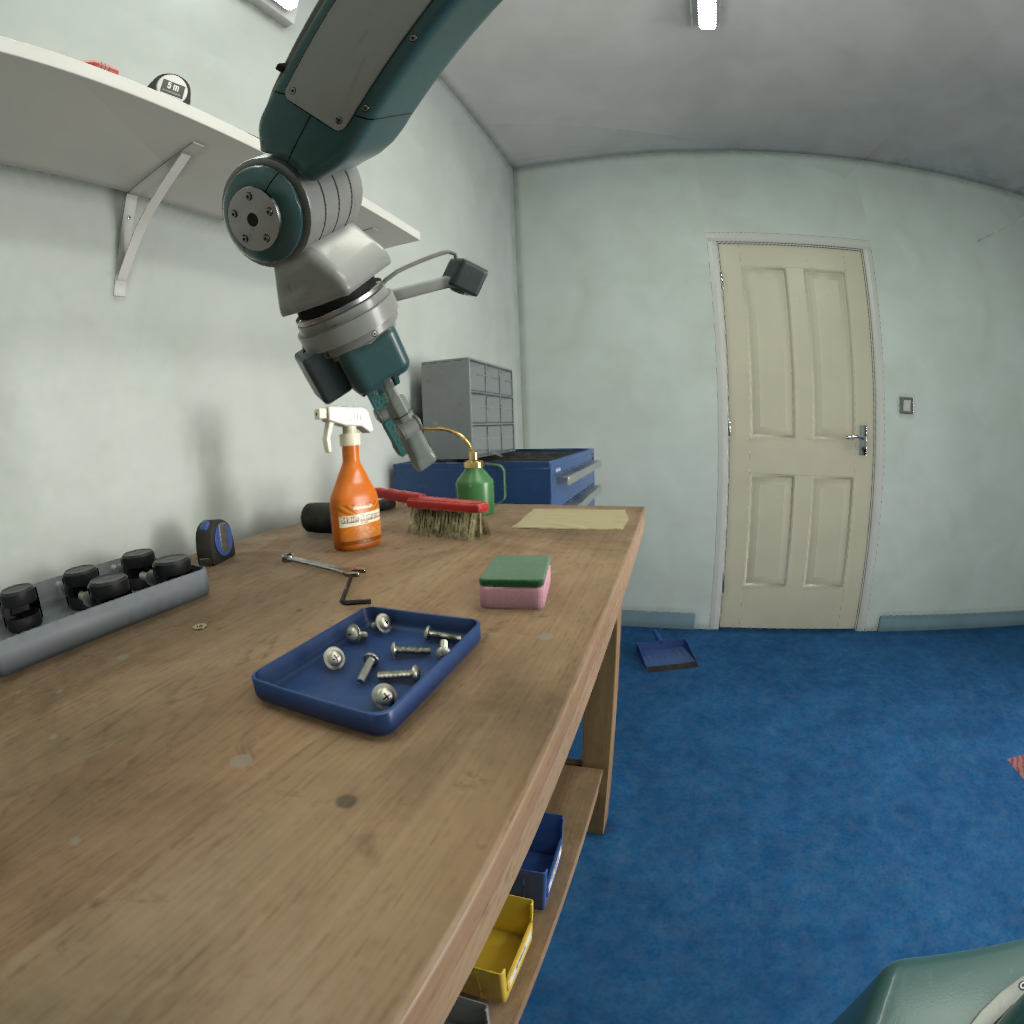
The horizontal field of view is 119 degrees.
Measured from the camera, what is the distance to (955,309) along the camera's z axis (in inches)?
66.02

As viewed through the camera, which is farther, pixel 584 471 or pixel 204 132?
pixel 584 471

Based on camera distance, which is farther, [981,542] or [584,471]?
[981,542]

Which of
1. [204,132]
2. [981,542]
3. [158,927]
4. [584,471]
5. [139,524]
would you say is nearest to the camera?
[158,927]

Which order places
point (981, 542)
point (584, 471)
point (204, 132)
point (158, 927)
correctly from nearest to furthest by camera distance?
point (158, 927) → point (204, 132) → point (584, 471) → point (981, 542)

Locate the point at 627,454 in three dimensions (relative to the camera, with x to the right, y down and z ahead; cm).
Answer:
(57.6, -28.7, 240.9)

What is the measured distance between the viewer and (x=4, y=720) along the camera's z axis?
0.21m

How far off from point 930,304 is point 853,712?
2030 millimetres

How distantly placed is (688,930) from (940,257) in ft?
10.02

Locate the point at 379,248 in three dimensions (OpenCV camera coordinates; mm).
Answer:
(-84, -168, 276)

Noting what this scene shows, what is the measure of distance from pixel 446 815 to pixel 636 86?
94.12 inches

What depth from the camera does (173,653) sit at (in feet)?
1.19

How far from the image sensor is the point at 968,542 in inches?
72.90

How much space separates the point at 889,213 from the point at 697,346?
138.9cm

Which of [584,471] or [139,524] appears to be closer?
[139,524]

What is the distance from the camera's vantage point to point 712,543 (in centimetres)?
234.4

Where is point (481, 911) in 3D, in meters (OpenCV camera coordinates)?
(-0.013, 0.171, 0.163)

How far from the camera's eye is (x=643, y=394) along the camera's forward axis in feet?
7.65

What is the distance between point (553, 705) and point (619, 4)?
1982 mm

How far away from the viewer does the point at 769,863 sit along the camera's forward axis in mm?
913

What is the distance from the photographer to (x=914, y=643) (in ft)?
6.19

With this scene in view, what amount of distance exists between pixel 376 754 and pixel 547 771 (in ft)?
0.33

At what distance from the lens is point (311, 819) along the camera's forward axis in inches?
7.70
